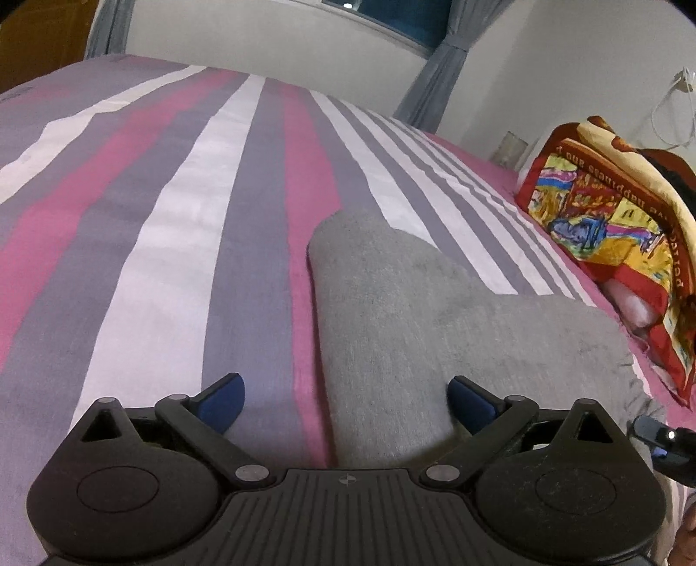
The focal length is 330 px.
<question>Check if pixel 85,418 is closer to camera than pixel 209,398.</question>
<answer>Yes.</answer>
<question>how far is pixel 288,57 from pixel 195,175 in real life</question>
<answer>In the real scene, pixel 195,175 and pixel 288,57 are separated by 1.596 m, point to point.</answer>
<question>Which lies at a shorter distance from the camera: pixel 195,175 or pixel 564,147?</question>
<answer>When pixel 195,175 and pixel 564,147 are compared by distance to the camera, the closer is pixel 195,175.</answer>
